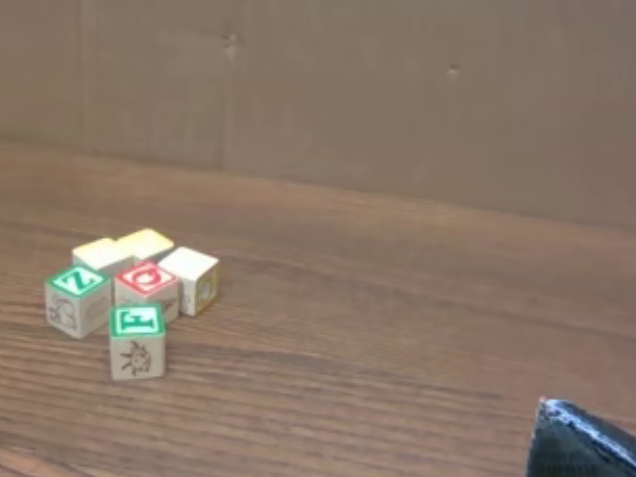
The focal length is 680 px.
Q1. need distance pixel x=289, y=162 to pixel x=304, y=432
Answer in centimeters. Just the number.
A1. 32.3

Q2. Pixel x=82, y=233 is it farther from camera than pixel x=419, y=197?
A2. no

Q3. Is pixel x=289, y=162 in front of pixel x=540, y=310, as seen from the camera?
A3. no

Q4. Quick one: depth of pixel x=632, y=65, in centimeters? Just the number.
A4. 56.1

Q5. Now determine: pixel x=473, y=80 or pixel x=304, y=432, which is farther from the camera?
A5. pixel x=473, y=80

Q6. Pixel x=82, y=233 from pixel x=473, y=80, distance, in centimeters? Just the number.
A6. 34.3

